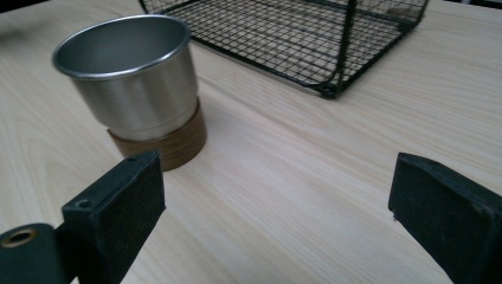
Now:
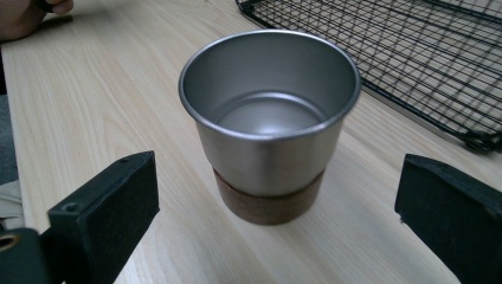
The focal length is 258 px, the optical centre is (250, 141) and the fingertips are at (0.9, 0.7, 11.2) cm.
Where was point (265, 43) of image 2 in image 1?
[129, 27]
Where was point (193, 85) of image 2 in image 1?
[69, 60]
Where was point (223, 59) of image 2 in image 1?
[97, 42]
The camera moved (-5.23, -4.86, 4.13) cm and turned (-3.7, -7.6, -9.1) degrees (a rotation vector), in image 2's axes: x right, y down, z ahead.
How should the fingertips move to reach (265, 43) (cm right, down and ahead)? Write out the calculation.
In image 1: (129, 27)
Lens distortion: small
With the camera's turn undone = (129, 27) rotated by (3.7, 7.6, 9.1) degrees = (185, -3)
Parallax in x = 185 − 265 = -80 px
Pixels from centre = 185 − 250 = -65 px
Depth = (focal length × move right − pixels from centre × move ahead) ÷ parallax = (258 × (-5.23) − (-65) × 4.13) ÷ (-80) = (-1349.34 − (-268.45)) ÷ (-80) = -1080.89 ÷ (-80) = 13.5 cm
Right of the camera = (x − centre x) × depth ÷ focal length = (265 − 250) × 13.5 ÷ 258 = 0.8 cm
Down from the camera = (y − centre y) × depth ÷ focal length = (43 − 141) × 13.5 ÷ 258 = -5.1 cm
From the fingertips = (right, down, depth) − fingertips = (0.8, -5.1, 13.5) − (0.9, 0.7, 11.2) = (-0.1, -5.8, 2.3) cm
If I closed now, would that point be between the fingertips? no
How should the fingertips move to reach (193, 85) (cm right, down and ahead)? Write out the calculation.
In image 1: (69, 60)
Lens distortion: small
With the camera's turn undone = (69, 60) rotated by (3.7, 7.6, 9.1) degrees = (127, 24)
Parallax in x = 127 − 193 = -66 px
Pixels from centre = 127 − 250 = -123 px
Depth = (focal length × move right − pixels from centre × move ahead) ÷ parallax = (258 × (-5.23) − (-123) × 4.13) ÷ (-66) = (-1349.34 − (-507.99)) ÷ (-66) = -841.35 ÷ (-66) = 12.7 cm
Right of the camera = (x − centre x) × depth ÷ focal length = (193 − 250) × 12.7 ÷ 258 = -2.8 cm
Down from the camera = (y − centre y) × depth ÷ focal length = (85 − 141) × 12.7 ÷ 258 = -2.8 cm
From the fingertips = (right, down, depth) − fingertips = (-2.8, -2.8, 12.7) − (0.9, 0.7, 11.2) = (-3.7, -3.5, 1.5) cm
If I closed now, would that point be between the fingertips? no
